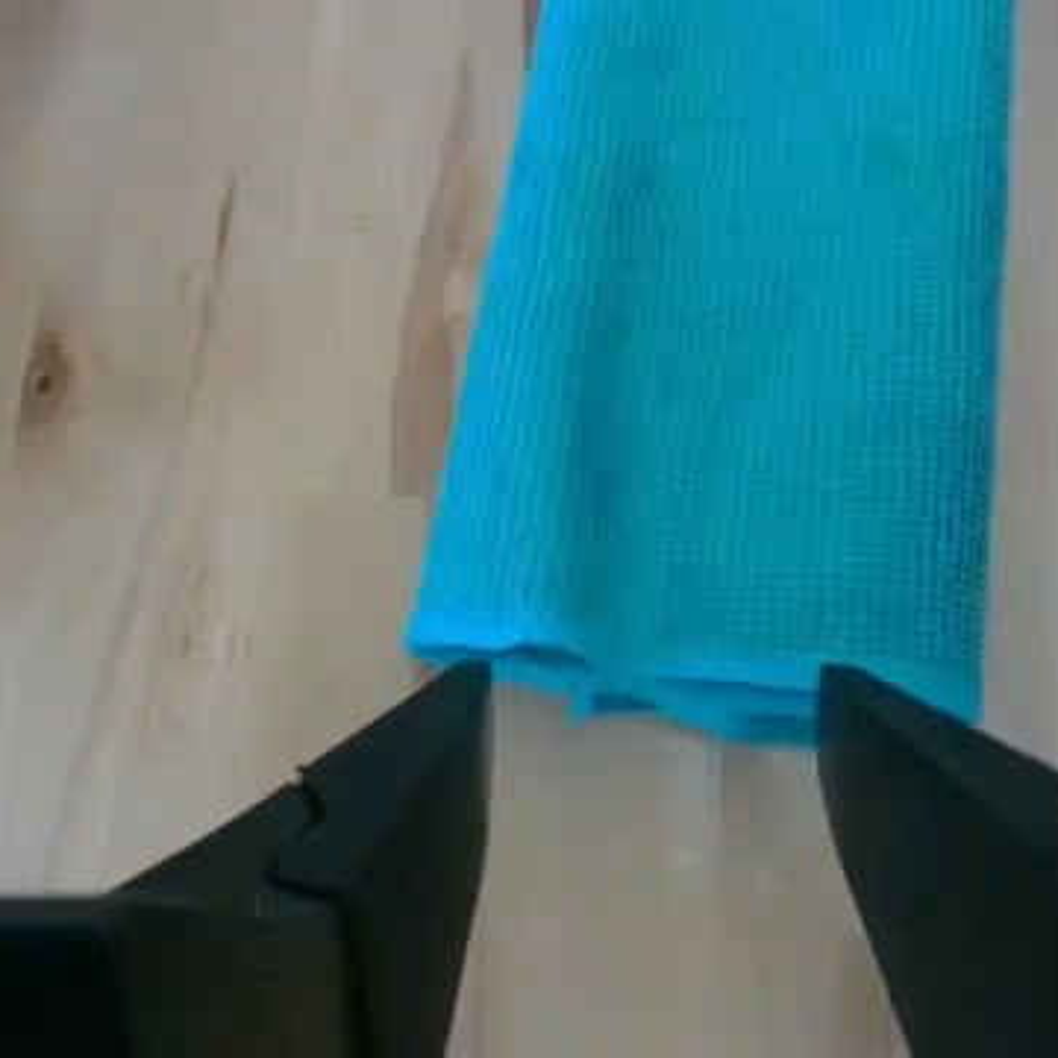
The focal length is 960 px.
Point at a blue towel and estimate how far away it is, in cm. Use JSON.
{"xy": [715, 498], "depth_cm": 13.0}
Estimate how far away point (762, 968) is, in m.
0.132
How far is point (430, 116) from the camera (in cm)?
17.0
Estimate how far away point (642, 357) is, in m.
0.136
